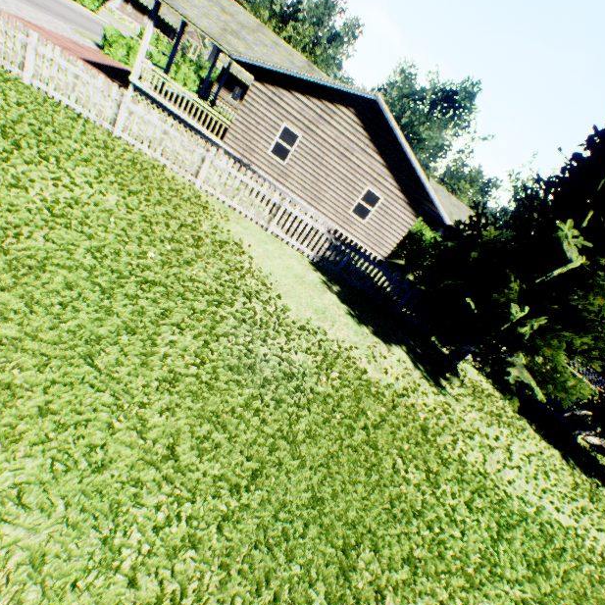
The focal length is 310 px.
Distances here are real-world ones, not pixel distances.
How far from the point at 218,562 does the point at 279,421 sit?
168cm

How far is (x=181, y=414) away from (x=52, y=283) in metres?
2.19

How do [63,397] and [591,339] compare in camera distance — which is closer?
[63,397]

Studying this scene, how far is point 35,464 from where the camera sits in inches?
92.0

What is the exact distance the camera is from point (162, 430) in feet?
10.2

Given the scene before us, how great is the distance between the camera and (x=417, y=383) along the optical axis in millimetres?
7514

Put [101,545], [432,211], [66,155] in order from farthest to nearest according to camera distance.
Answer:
[432,211] → [66,155] → [101,545]

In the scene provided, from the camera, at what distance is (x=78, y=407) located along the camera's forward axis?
107 inches

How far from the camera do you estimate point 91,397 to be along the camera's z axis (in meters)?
2.96

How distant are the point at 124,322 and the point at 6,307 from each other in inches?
41.3

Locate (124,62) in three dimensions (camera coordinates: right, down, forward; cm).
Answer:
(-1419, -1911, 2515)

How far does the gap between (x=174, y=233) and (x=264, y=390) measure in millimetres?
3840

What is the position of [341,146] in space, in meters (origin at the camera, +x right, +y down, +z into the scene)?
(1.89, -7.49, 15.15)

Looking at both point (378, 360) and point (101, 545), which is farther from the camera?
point (378, 360)

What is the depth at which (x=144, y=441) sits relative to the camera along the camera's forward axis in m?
2.88

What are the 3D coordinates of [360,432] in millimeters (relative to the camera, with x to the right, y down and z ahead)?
(889, 2004, 4799)

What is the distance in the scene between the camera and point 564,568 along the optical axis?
17.0 ft

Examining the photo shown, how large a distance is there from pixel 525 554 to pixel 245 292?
247 inches

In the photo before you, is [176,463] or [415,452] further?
[415,452]

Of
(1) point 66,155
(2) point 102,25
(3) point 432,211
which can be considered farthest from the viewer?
(2) point 102,25

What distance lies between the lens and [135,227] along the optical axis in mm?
5657

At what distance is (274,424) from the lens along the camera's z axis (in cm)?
393

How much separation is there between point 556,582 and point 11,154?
36.5 feet
